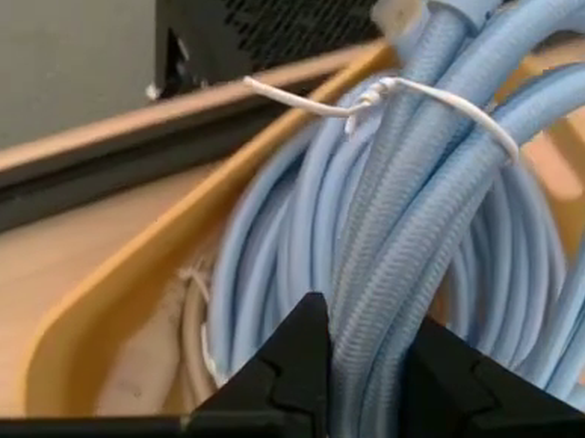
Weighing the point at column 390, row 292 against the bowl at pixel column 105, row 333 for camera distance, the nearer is the point at column 390, row 292.
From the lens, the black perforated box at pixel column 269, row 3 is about fifty-four centimetres away.
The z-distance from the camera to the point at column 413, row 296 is eight centimetres.
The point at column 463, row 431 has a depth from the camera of six centimetres.
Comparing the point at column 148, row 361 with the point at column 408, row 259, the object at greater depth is the point at column 148, row 361.
